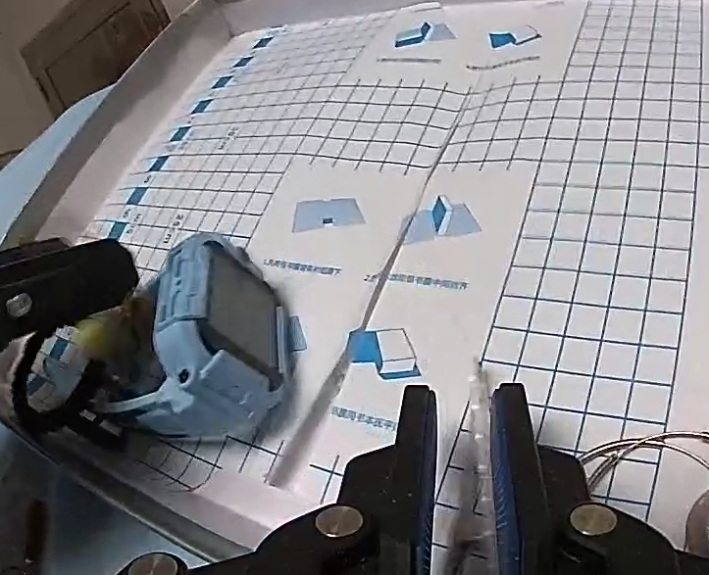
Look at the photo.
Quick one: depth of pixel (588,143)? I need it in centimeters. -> 17.6 centimeters from the camera.
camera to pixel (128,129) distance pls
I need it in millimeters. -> That's 299 millimeters.
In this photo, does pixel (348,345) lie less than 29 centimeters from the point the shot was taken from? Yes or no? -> yes
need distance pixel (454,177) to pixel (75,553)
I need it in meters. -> Looks like 0.176 meters.
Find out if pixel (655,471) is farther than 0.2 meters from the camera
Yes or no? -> no
